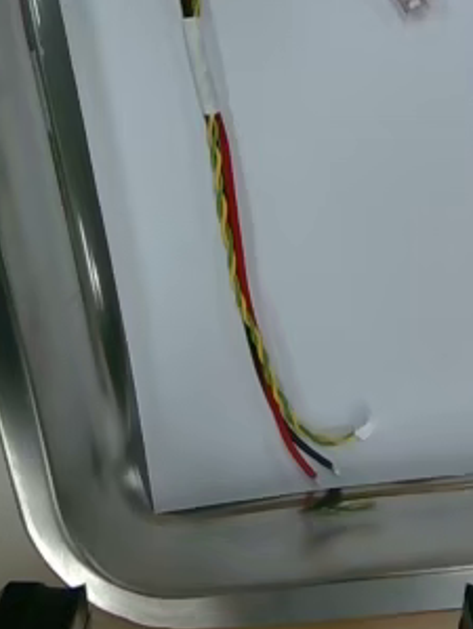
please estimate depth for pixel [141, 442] 236 millimeters.
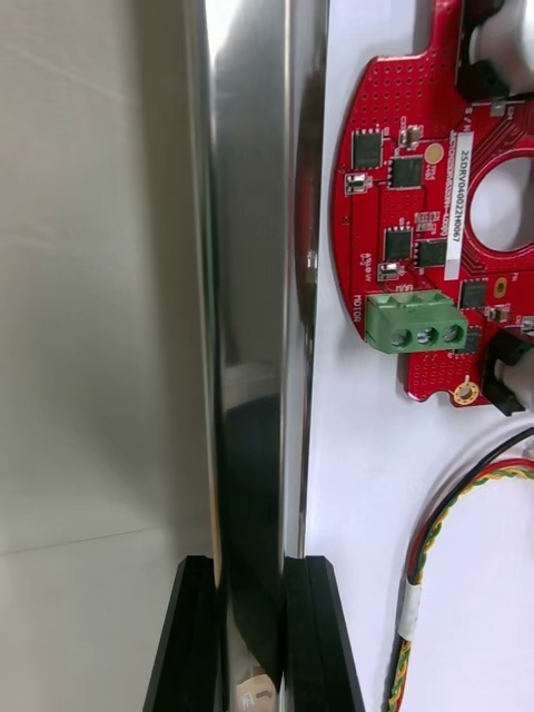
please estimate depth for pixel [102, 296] 85 millimeters.
